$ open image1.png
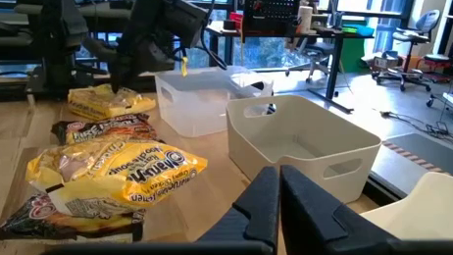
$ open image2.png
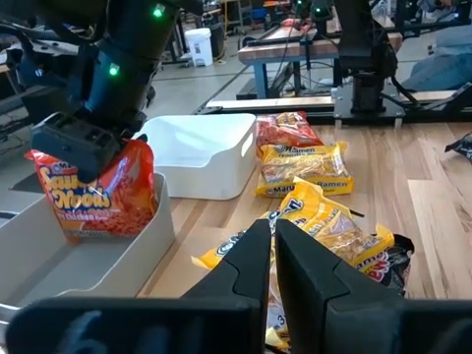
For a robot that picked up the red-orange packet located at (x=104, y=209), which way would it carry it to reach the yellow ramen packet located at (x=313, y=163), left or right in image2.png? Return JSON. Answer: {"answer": "right"}
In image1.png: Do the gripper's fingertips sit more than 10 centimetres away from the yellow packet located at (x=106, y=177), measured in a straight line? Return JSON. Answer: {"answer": true}
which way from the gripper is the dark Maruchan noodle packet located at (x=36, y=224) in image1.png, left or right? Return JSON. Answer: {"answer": "left"}
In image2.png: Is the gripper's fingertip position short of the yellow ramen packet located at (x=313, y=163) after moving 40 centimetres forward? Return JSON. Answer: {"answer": false}
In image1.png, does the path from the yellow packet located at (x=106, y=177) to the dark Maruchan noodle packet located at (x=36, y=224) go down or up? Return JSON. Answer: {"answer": "down"}
